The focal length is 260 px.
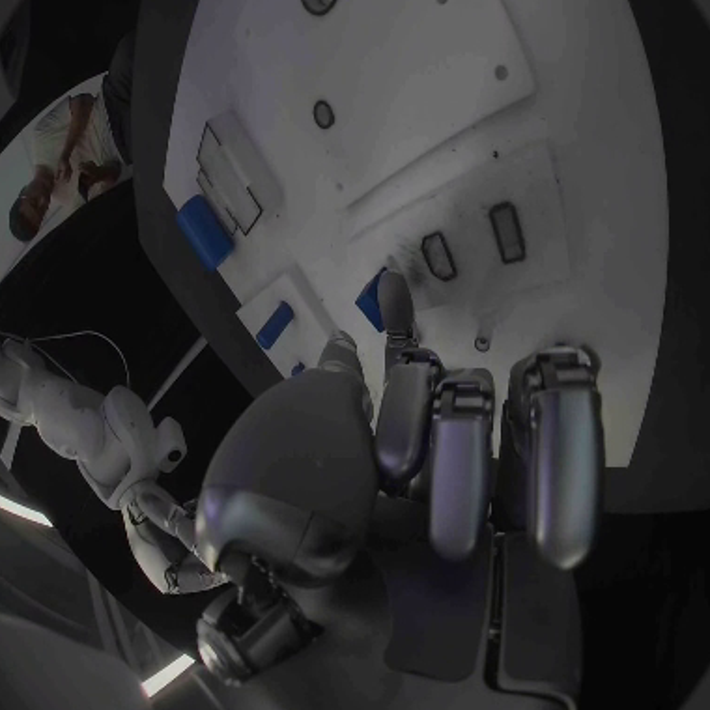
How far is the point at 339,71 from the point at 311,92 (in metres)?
0.020

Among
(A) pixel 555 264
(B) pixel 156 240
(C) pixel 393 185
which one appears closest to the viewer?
(A) pixel 555 264

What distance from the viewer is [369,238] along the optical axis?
14.2cm

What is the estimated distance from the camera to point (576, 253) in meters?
0.087

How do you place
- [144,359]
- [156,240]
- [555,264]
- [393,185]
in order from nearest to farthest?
[555,264] → [393,185] → [156,240] → [144,359]

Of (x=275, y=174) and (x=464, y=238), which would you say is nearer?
(x=464, y=238)

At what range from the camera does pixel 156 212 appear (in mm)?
320

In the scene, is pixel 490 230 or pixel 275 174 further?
pixel 275 174

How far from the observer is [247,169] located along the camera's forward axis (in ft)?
0.483

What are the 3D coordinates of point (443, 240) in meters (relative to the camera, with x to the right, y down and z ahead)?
(0.044, -0.046, 0.117)

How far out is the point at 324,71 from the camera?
9.2 centimetres

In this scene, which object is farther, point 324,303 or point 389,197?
point 324,303

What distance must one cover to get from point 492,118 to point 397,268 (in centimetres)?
8.3

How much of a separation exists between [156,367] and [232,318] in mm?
1043

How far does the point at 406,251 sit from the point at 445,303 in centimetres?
3.4

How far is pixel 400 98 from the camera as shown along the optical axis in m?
0.085

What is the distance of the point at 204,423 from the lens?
1215 mm

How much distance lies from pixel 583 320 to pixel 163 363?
1.461m

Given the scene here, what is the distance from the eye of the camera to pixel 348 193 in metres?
0.130

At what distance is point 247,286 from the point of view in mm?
274

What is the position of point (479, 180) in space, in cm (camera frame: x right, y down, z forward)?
(5.2, -5.9, 9.0)

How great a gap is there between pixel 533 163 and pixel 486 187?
2.2cm

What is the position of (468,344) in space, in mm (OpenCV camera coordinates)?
(75, -5, 160)
